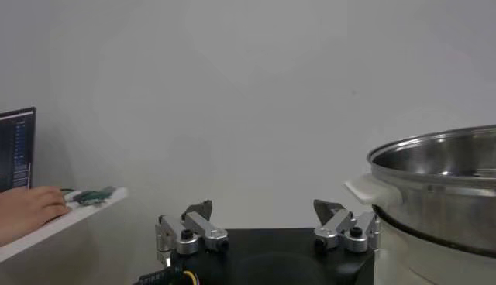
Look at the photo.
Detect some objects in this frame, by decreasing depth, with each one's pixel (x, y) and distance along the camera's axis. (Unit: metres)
laptop: [17, 128], 0.661 m
stainless steel pot: [440, 187], 0.241 m

